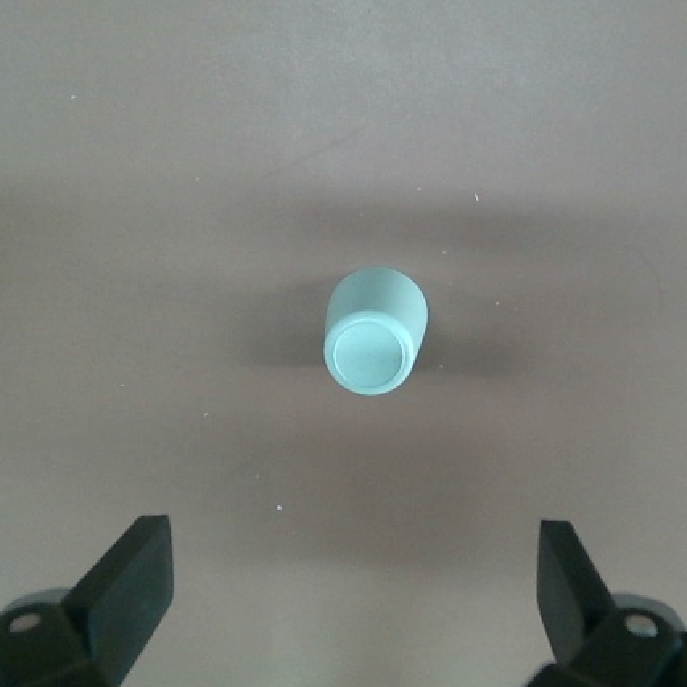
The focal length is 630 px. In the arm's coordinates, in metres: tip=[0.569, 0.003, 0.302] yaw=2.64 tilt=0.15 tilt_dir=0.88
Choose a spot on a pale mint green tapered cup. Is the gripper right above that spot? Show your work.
Pale mint green tapered cup: pixel (375, 325)
Spot straight below the gripper: (392, 305)
Gap right in the picture ≈ -0.009 m
Gap up in the picture ≈ -0.008 m
Picture right, in the arm's axes = (cos(yaw), sin(yaw)) = (cos(2.64), sin(2.64)) = (-0.877, 0.481)
Picture up, in the arm's axes = (-sin(yaw), cos(yaw)) = (-0.481, -0.877)
Move = gap right × picture right + gap up × picture up = -0.009 × (-0.877, 0.481) + (-0.008) × (-0.481, -0.877) = (0.012, 0.003) m
Target = tip + move = (0.569, 0.003) + (0.012, 0.003) = (0.581, 0.006) m
Length of the move = √(0.012² + 0.003²) = 0.012 m
Lined up (within 0.02 m)? 0.012 < 0.02, so yes
